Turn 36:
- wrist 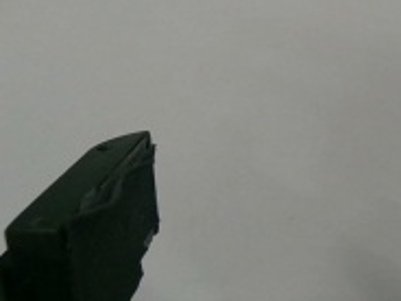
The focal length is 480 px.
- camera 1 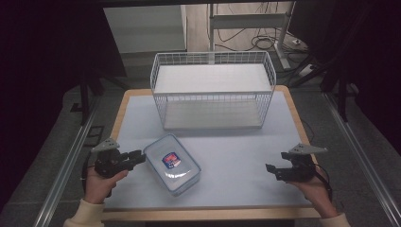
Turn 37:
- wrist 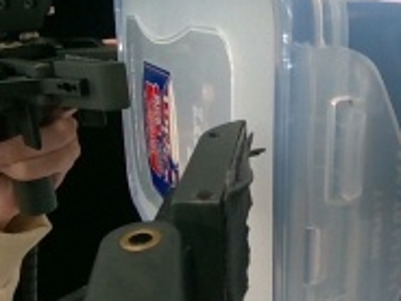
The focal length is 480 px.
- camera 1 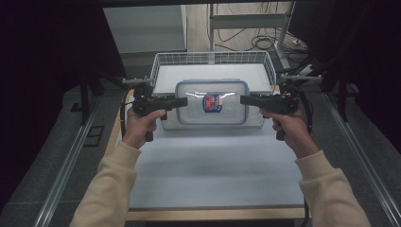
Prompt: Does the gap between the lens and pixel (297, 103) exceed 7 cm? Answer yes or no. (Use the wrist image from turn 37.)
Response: yes

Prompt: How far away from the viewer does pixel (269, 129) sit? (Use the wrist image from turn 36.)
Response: Maybe 17.9 cm.

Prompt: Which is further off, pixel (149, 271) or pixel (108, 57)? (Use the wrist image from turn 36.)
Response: Pixel (108, 57) is further.

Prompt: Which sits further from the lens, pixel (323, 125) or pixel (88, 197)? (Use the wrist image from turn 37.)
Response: My answer is pixel (88, 197).

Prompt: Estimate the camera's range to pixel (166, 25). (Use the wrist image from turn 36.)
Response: 22.3 cm, roughly.

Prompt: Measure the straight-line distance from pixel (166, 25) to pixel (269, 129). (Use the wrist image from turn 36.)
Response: They're about 7.8 cm apart.

